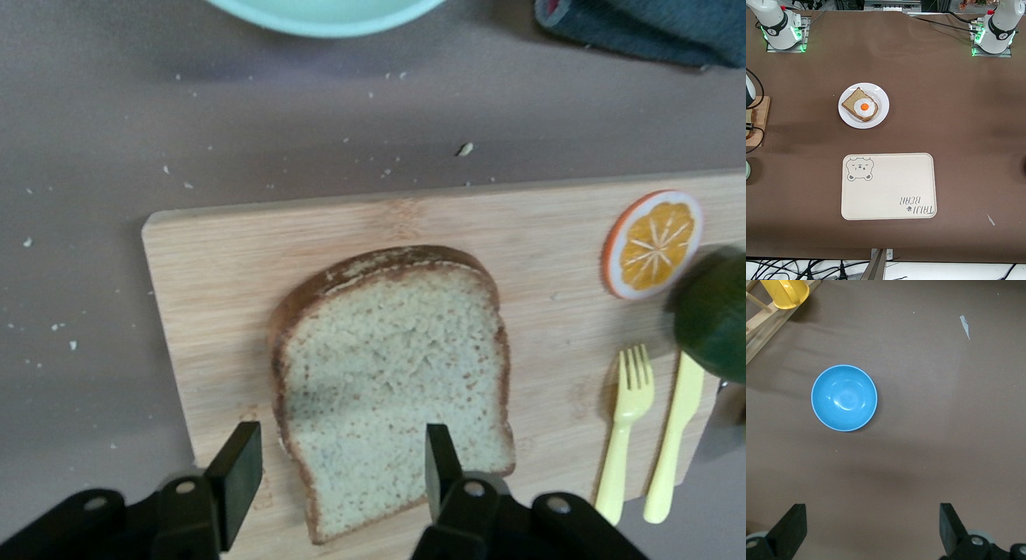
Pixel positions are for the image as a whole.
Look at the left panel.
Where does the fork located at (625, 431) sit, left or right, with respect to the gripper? right
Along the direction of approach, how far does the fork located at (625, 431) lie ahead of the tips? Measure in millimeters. around 109 mm
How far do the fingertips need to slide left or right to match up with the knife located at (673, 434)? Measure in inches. 8.3 in right
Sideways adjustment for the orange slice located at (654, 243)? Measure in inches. 5.9 in right
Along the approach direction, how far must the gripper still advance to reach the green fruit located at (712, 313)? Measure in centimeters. around 5.4 cm
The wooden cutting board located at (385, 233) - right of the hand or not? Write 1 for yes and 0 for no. 1
